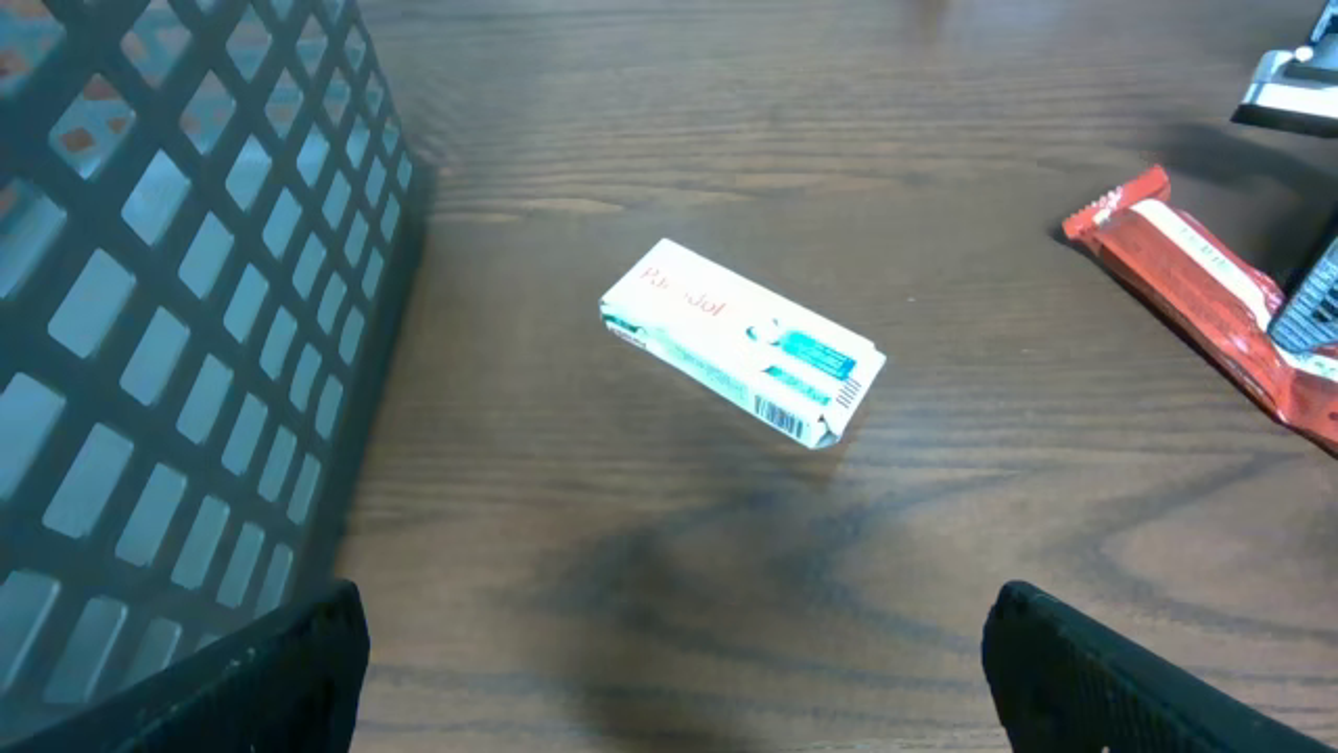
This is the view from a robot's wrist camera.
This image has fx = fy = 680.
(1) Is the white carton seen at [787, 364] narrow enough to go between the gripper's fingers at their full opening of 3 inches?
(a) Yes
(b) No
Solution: a
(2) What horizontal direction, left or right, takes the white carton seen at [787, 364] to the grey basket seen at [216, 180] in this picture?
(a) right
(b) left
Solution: b
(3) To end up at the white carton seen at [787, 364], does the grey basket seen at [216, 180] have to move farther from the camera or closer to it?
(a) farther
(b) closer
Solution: a
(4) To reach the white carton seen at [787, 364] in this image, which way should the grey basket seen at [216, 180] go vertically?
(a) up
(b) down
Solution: b
